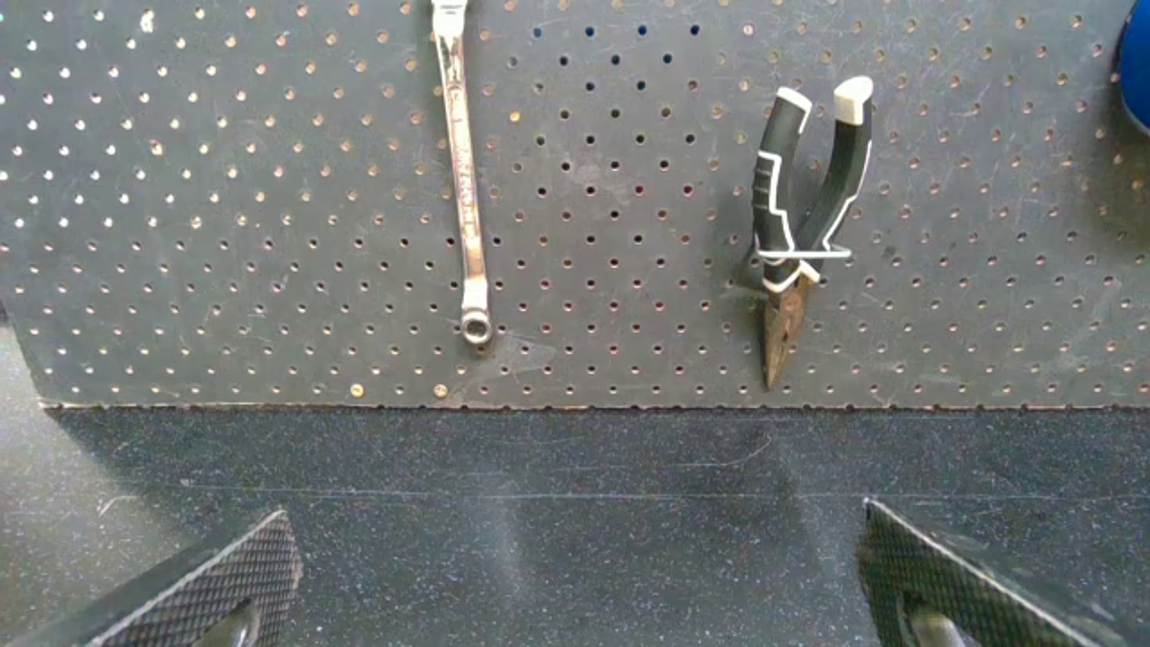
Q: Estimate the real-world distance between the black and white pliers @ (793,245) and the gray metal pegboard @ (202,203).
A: About 0.321 m.
